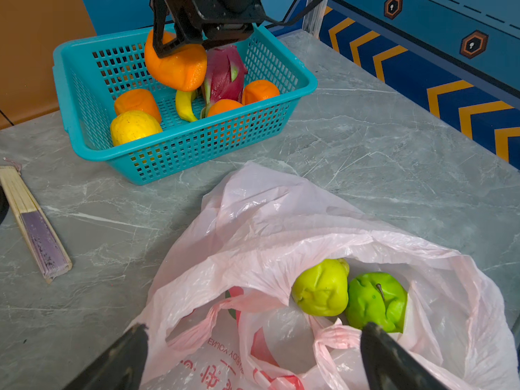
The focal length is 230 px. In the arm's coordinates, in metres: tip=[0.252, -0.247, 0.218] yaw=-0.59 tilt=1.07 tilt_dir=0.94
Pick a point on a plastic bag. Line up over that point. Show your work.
Plastic bag: at (222, 344)
Where the gripper would land: (240, 358)
Offset right in the image ≈ -0.019 m
Offset up in the image ≈ 0.015 m
Image right, in the arm's axes = (cos(yaw), sin(yaw)) = (cos(-0.59), sin(-0.59)) = (0.831, -0.556)
Image up, in the arm's axes = (-sin(yaw), cos(yaw)) = (0.556, 0.831)
Move = offset right * image right + offset up * image up = -0.019 * (0.831, -0.556) + 0.015 * (0.556, 0.831) = (-0.007, 0.023) m
Goal = tip + move = (0.252, -0.247) + (-0.007, 0.023) = (0.245, -0.224) m
Distance to move = sqrt((-0.007)^2 + 0.023^2) = 0.024 m
Lined up already (within 0.02 m)? 0.024 >= 0.02, so no
